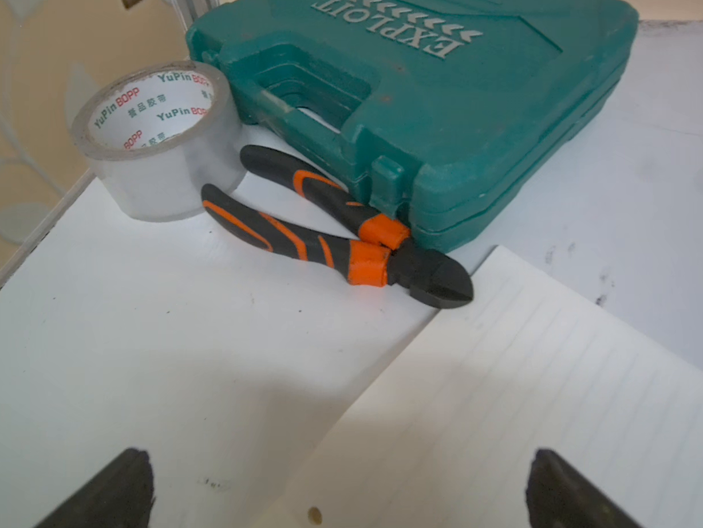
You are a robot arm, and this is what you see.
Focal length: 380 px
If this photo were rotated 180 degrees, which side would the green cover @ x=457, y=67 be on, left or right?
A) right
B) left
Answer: B
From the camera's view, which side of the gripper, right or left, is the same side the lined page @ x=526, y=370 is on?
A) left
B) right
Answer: B
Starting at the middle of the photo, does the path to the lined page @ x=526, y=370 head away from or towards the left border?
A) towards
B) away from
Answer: B
